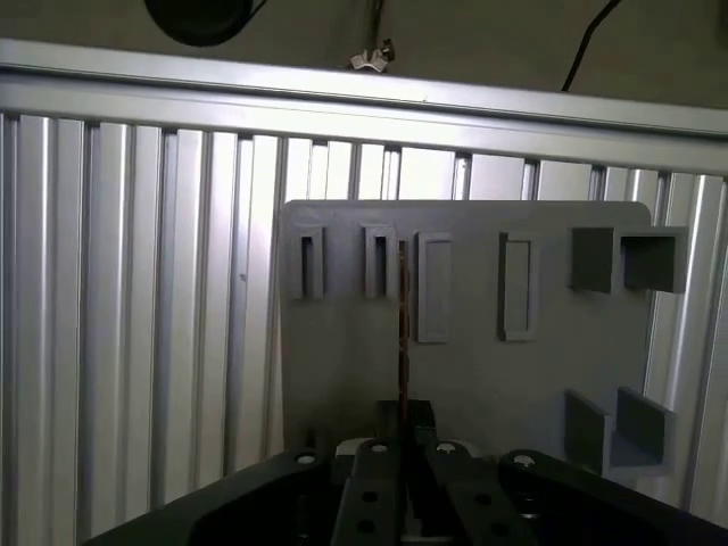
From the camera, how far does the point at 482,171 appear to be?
248 millimetres

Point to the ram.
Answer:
(403, 303)

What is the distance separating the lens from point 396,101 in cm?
24.2

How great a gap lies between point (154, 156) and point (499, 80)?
1.003 metres

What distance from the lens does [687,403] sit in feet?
0.883

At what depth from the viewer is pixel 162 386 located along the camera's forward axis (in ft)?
0.816

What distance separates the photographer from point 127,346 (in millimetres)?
244

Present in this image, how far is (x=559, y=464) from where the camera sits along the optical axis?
0.113m

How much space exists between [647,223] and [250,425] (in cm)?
25.1

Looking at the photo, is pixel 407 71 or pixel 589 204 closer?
pixel 589 204

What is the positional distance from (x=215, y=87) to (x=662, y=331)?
28.9 centimetres

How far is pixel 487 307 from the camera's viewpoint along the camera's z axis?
24.7cm

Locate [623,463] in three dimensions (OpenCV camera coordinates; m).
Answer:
(0.133, 0.096, 0.229)

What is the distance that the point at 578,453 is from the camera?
0.241 meters

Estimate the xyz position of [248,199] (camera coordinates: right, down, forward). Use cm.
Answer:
(-6.3, -4.2, 24.3)

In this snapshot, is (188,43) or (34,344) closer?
(34,344)

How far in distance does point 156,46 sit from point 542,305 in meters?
1.092
